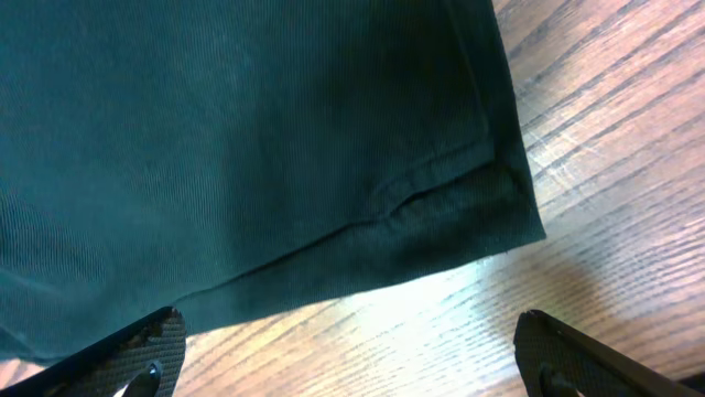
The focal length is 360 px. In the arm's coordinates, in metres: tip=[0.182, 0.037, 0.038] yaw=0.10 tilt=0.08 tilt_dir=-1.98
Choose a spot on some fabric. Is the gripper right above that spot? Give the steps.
Fabric: at (262, 159)
Going straight down, the gripper lands at: (354, 226)
Error right in the image ≈ -0.033 m
Error up in the image ≈ 0.026 m
Image right, in the arm's axes = (cos(yaw), sin(yaw)) = (cos(0.10), sin(0.10)) = (0.995, 0.100)
Image up, in the arm's axes = (-sin(yaw), cos(yaw)) = (-0.100, 0.995)
Move = error right × image right + error up × image up = -0.033 × (0.995, 0.100) + 0.026 × (-0.100, 0.995) = (-0.035, 0.023) m
New position = tip + move = (0.182, 0.037) + (-0.035, 0.023) = (0.147, 0.060) m
Length of the move = √((-0.035)² + 0.023²) = 0.042 m
Lined up (within 0.02 m)? 0.042 ≥ 0.02, so no
